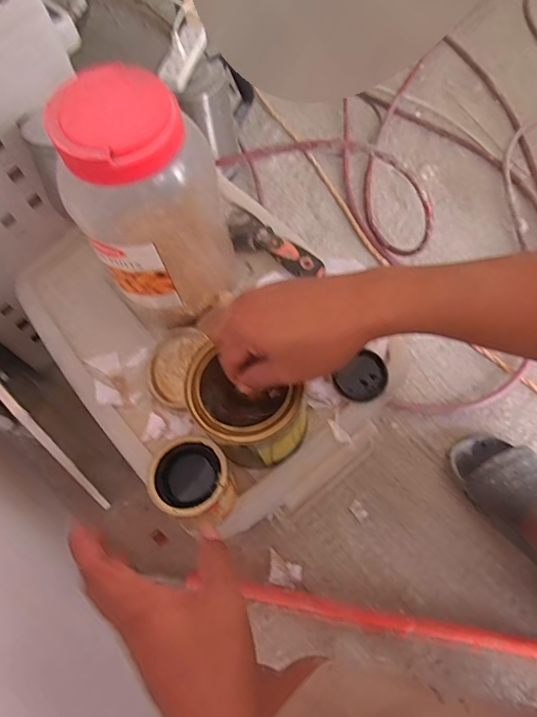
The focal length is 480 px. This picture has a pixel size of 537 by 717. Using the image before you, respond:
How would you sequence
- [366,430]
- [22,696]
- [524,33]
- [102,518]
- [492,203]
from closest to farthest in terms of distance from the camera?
[22,696] < [366,430] < [102,518] < [492,203] < [524,33]

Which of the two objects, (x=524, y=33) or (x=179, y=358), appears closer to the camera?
(x=179, y=358)

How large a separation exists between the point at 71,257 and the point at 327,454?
1.455 feet

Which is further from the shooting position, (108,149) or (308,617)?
(308,617)

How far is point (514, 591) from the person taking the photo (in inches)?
26.57

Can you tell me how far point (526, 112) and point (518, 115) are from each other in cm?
2.3

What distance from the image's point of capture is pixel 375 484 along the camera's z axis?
757 mm

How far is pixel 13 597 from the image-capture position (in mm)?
397

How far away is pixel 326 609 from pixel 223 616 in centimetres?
44.0

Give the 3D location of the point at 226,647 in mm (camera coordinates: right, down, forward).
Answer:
(-25, 167, 276)

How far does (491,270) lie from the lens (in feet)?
0.993

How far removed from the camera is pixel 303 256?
1.918 ft

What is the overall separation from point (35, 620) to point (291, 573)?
0.393 m

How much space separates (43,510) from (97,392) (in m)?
0.217

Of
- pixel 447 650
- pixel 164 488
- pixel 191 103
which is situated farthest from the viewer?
pixel 191 103

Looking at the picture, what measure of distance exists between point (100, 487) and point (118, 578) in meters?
0.521

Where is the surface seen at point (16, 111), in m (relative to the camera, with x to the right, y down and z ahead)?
(-0.282, -0.277, 0.534)

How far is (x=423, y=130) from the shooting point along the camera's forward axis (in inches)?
41.90

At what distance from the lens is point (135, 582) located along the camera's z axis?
0.974 ft

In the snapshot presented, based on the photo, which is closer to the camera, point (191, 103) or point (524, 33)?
point (191, 103)

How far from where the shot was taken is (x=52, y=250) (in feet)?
2.206

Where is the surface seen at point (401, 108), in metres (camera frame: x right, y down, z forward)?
(0.307, -0.575, 1.097)

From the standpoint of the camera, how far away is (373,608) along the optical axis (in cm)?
67.4
